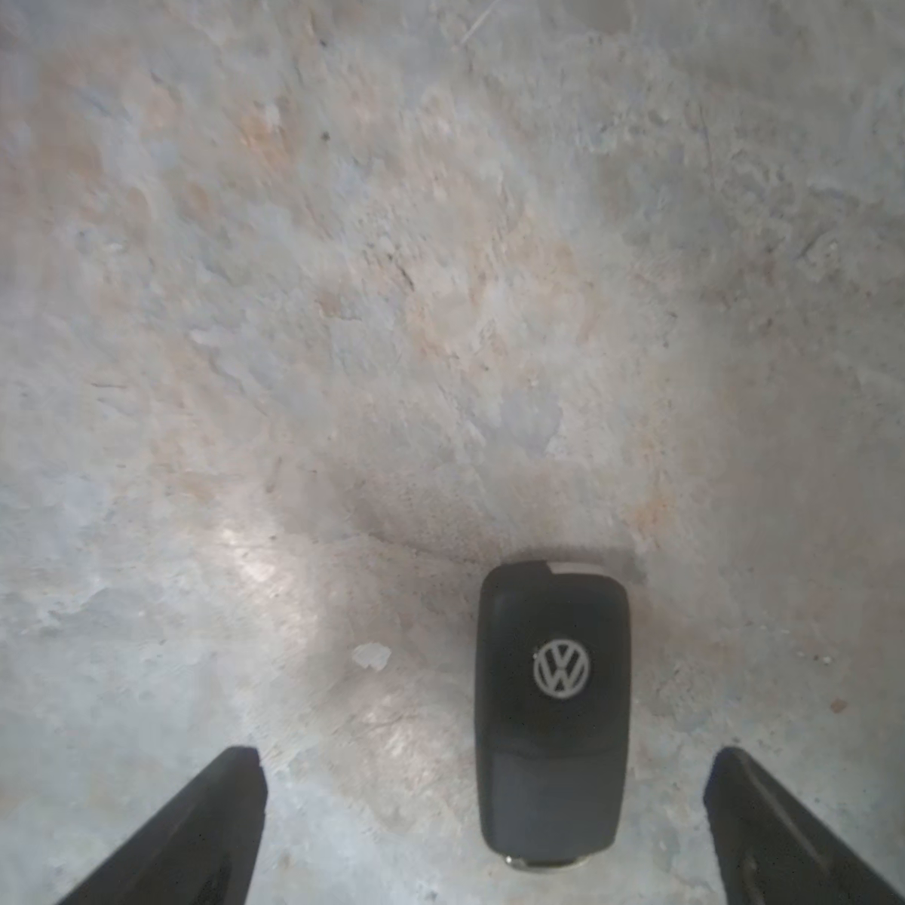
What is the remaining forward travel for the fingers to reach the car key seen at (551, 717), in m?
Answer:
0.014
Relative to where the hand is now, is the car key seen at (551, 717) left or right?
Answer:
right
